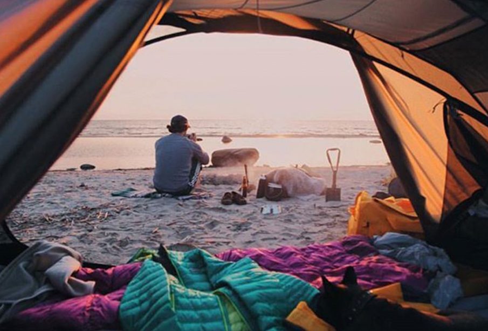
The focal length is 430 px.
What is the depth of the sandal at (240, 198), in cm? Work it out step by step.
Edges: (231, 199), (246, 199)
True size ~ 19.6 cm
Apparent size = 246 - 231 = 15 px
Distance = focal length * true size / apparent size = 430 * 19.6 / 15 = 561.9 cm
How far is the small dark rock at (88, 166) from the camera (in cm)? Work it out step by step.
Edges: (79, 167), (95, 167)
True size ~ 42.4 cm
Apparent size = 95 - 79 = 16 px
Distance = focal length * true size / apparent size = 430 * 42.4 / 16 = 1139.5 cm
